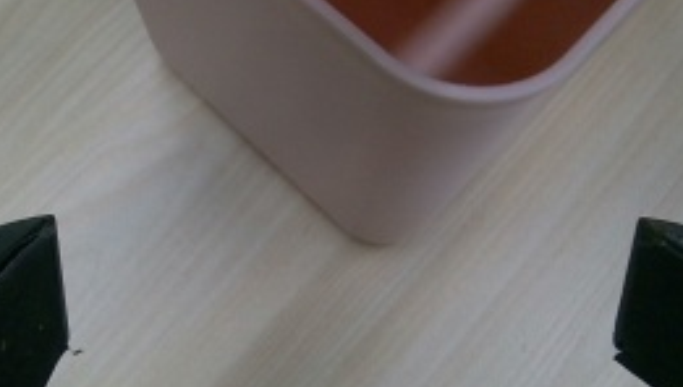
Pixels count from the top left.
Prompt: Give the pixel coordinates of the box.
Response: (323,61)

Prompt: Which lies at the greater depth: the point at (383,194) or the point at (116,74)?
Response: The point at (116,74).

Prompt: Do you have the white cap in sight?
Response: No.

